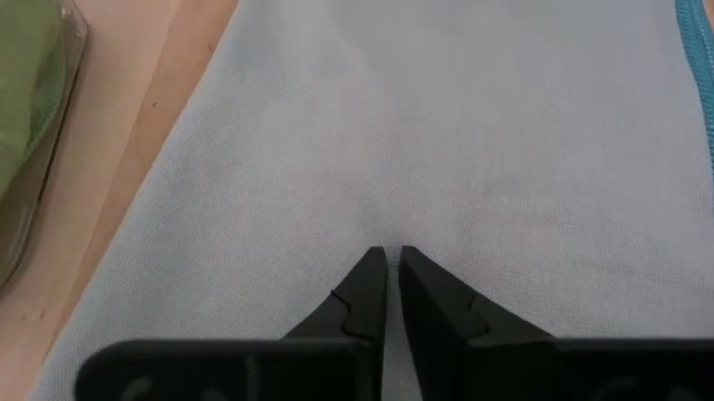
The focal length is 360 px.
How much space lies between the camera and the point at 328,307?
6.8 cm

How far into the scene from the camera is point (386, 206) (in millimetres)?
109

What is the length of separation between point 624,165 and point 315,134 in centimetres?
9.6

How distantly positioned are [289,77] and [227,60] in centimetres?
2.0

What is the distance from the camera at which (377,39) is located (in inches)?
4.82

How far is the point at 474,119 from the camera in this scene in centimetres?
11.5

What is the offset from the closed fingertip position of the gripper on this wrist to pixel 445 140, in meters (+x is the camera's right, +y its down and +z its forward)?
(0.017, -0.039, 0.004)

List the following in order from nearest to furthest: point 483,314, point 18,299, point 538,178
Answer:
point 483,314 < point 18,299 < point 538,178

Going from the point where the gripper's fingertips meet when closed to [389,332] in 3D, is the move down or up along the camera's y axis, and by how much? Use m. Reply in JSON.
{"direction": "down", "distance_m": 0.019}

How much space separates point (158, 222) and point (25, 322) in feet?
0.117

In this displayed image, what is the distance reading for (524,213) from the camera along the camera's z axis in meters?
0.108

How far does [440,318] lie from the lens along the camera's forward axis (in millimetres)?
68

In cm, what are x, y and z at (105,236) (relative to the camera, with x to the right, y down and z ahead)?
(-6.5, 0.9, 9.2)

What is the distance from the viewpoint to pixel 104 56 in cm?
10.8

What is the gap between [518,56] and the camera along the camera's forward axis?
121mm

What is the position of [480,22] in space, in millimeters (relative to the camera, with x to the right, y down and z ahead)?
(42, -63, 124)

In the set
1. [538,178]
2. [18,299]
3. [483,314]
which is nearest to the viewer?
[483,314]

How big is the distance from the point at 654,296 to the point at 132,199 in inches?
5.69

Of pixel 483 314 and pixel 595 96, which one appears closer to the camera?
pixel 483 314

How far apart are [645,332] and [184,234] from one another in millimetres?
130

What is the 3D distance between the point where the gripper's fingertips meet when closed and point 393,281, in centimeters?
0.6

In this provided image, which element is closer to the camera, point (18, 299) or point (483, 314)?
point (483, 314)

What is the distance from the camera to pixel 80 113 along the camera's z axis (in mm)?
102

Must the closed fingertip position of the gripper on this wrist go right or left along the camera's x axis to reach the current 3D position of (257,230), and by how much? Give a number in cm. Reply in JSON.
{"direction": "left", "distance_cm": 4.0}

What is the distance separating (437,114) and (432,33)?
30 mm

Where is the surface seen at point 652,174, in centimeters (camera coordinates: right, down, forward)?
(8.8, -0.9, 10.7)
